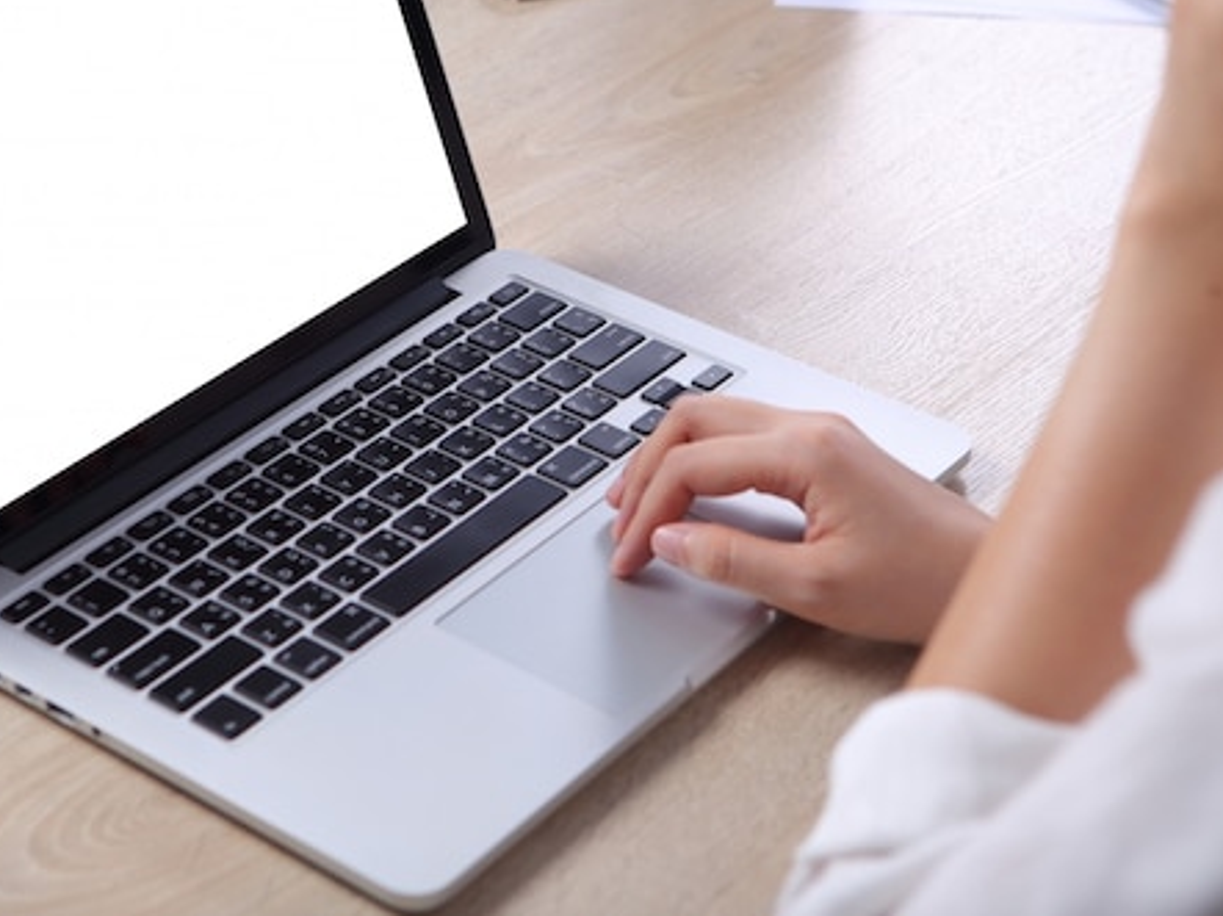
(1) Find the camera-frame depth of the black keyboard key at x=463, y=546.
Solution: 48.3 inches
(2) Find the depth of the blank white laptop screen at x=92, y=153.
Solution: 49.7 inches
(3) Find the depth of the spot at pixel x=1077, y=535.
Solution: 41.0 inches
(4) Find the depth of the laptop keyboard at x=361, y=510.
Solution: 48.9 inches
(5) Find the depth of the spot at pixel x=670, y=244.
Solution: 57.3 inches
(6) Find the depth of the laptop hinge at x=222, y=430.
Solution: 50.4 inches
